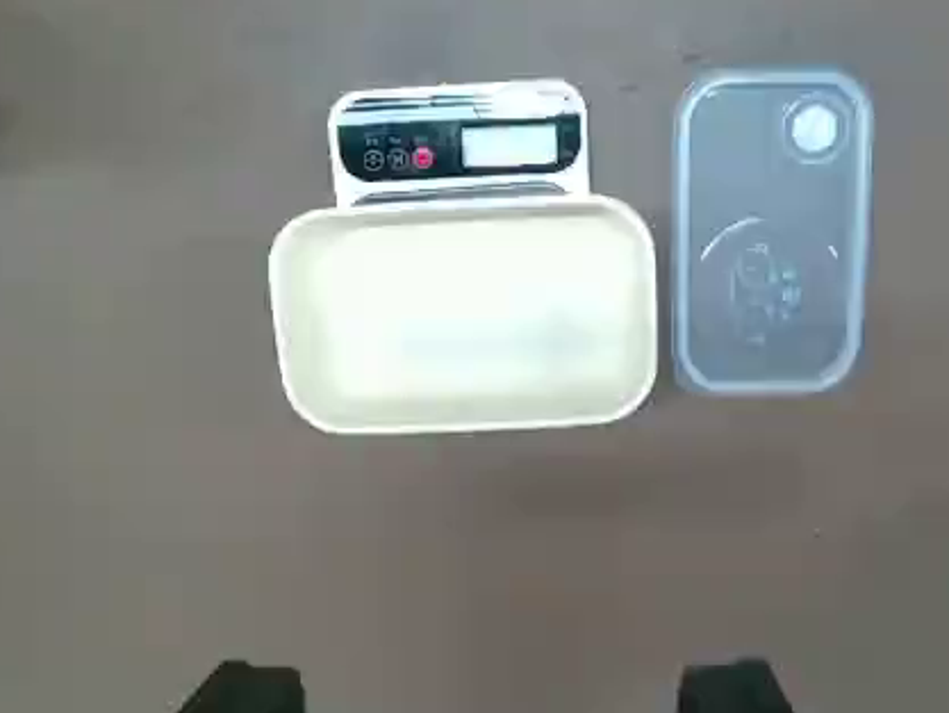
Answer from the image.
Can the hand, opened 7 centimetres, get around the translucent plate? (Y/N)
N
Measure longest side of the translucent plate. Answer in centimeters. Leave out the unit.
19.2
If I drew a straight line from the translucent plate at (774,233) to the cream tray at (465,313), how long would it be in centimeters? Leave out the unit.
19.2
